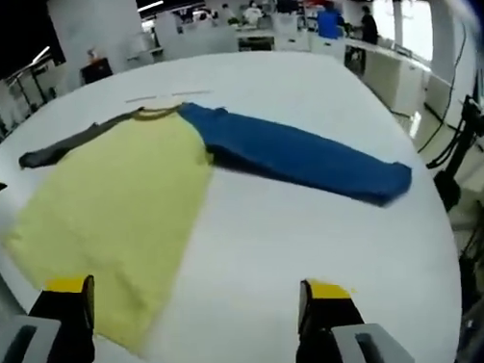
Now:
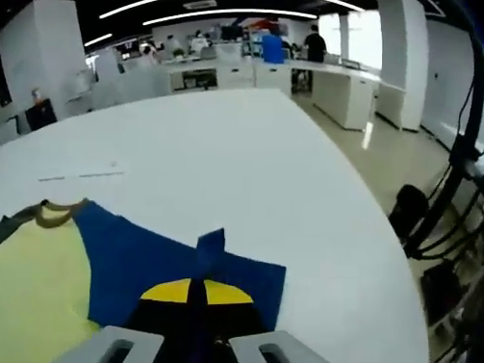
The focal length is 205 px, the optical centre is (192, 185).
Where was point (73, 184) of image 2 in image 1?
[164, 100]
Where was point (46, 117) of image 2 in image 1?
[104, 74]
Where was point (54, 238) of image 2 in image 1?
[159, 123]
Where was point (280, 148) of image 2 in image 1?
[331, 87]
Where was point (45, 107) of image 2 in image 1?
[103, 65]
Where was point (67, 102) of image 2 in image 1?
[126, 61]
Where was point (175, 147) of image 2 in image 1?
[252, 79]
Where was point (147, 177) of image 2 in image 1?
[234, 93]
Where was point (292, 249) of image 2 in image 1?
[342, 131]
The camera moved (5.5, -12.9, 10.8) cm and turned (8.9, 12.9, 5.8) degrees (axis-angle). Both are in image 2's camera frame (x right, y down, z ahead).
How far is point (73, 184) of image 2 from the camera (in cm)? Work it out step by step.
In image 1: (164, 100)
Lens distortion: too large to triangulate
Estimated depth ≈ 38.1 cm
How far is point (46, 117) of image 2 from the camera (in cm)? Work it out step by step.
In image 1: (104, 74)
Lens distortion: too large to triangulate
Estimated depth ≈ 207.7 cm
